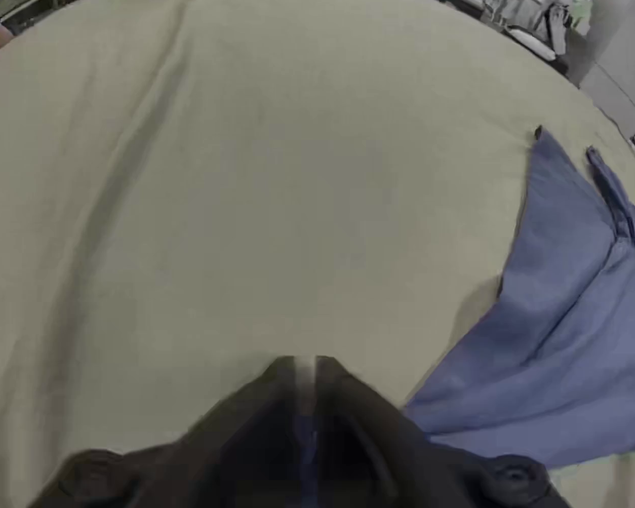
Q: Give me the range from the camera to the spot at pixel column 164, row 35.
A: Roughly 22 cm
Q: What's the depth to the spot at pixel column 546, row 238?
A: Roughly 18 cm
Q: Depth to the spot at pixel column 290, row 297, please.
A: Roughly 13 cm
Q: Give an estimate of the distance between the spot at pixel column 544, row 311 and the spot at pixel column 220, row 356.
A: Roughly 19 cm
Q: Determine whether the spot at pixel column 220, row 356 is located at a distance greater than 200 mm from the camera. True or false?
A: False
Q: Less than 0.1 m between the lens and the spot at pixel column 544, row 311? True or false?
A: False
